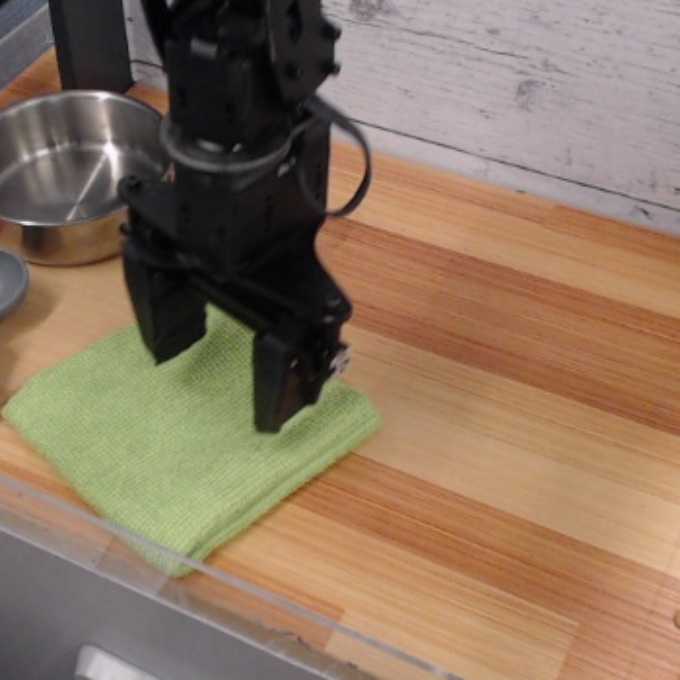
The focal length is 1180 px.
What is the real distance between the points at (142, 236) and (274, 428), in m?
0.082
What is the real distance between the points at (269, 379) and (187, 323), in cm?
6.6
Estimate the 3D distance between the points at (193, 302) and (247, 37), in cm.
13.1
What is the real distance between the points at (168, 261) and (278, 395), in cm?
6.5
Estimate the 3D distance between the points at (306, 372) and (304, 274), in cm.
3.4
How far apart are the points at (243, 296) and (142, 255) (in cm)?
4.0
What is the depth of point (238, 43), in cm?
33.2
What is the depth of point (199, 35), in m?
0.335
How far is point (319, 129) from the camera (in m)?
0.377
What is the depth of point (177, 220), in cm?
38.7
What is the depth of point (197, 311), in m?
0.446
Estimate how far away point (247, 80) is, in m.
0.335
